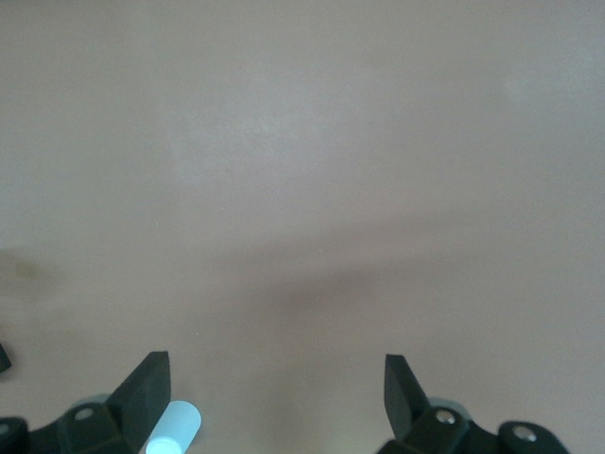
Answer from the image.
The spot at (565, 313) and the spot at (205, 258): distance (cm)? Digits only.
63.4

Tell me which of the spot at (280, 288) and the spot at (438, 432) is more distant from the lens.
spot at (280, 288)

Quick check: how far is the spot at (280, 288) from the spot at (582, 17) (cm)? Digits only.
64.3

